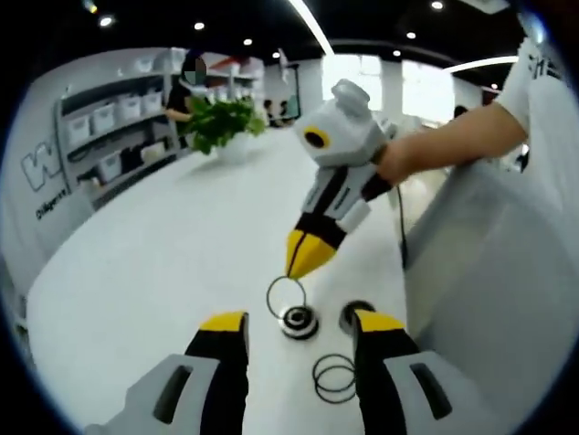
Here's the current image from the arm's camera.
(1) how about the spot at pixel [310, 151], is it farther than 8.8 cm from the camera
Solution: Yes
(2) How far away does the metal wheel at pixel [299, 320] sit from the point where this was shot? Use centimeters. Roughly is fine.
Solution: Around 18 cm
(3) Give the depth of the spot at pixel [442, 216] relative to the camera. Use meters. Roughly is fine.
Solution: Around 0.22 m
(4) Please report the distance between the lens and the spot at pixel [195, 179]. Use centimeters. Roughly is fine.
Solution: Around 68 cm
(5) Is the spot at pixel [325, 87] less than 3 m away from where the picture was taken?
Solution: No
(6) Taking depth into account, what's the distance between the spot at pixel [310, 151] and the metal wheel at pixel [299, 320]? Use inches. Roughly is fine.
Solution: Around 7 in
